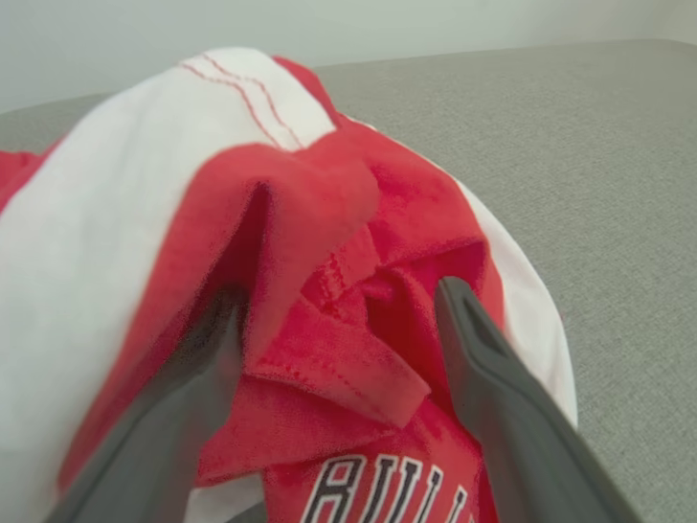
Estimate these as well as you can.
1. Need depth of the surface at [124, 34] from the camera. Give it in metres. No need to be exact.
0.56
2. distance from camera to the surface at [639, 80], in metres? No need to be exact.
0.57
3. Estimate the camera's range to the surface at [448, 74]. Give it in metres. No need to be exact.
0.48
4. Okay, the surface at [185, 34] versus the surface at [570, 20]: which one's closer to the camera?
surface at [185, 34]
5. Along the viewing direction, how far away is the surface at [224, 8], in metres? No need to be exact.
0.59
6. how far away is the surface at [402, 10] from the camera in this shot
Give it in metres. No need to be exact.
0.67
7. Straight-line distance, the surface at [185, 34] to the surface at [639, 80], in metres? No need to be exact.
0.52
